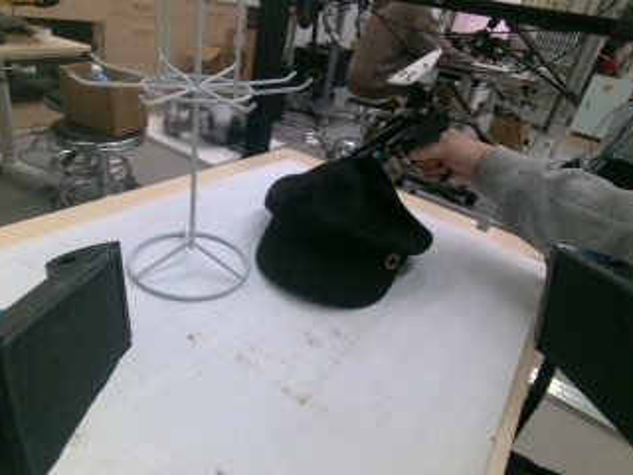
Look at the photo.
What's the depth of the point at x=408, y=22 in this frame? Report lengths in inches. 84.9 in.
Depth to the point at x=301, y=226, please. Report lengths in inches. 19.9 in.
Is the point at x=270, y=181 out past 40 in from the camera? No.
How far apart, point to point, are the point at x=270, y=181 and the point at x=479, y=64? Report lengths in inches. 83.1 in.
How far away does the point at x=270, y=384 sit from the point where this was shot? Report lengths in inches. 14.4 in.
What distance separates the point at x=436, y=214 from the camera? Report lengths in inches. 30.7 in.
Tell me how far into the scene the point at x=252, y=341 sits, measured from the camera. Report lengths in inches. 16.0 in.
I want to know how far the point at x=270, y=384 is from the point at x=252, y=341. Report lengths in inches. 2.1 in.
